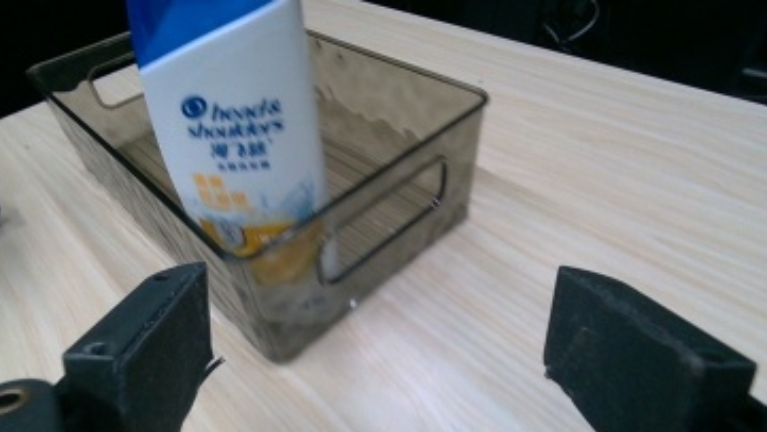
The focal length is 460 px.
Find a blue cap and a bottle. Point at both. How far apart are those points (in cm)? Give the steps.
Blue cap: at (168, 22), depth ≈ 13.6 cm
Bottle: at (219, 47), depth ≈ 13.6 cm
Gap in the image plane ≈ 1.7 cm
Depth gap = 13.6 - 13.6 = 0.0 cm
Straight-line distance = √(gap in the image plane² + depth gap²) = √(1.7² + 0.0²) = 1.7 cm
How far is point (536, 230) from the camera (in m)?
0.27
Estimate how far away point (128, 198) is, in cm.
27.4
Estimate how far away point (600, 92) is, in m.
0.36
